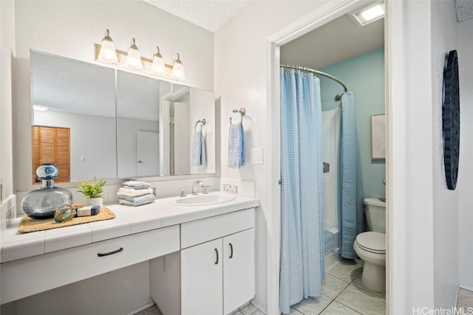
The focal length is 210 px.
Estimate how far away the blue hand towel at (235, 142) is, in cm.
177.1
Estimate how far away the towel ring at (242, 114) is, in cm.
183.2
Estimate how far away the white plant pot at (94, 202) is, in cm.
136.3
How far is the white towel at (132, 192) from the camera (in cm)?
149.0
